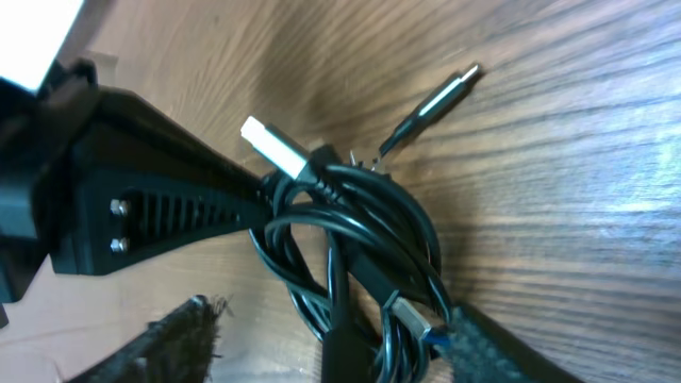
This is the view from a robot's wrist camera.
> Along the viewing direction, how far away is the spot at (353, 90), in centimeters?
19.3 centimeters
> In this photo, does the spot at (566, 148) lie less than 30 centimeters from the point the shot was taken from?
yep
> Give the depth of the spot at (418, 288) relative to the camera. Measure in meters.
0.126 meters
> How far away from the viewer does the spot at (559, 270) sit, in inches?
4.6 inches
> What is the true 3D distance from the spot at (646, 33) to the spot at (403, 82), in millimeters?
89 millimeters
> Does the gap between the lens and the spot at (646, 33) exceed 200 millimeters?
nope
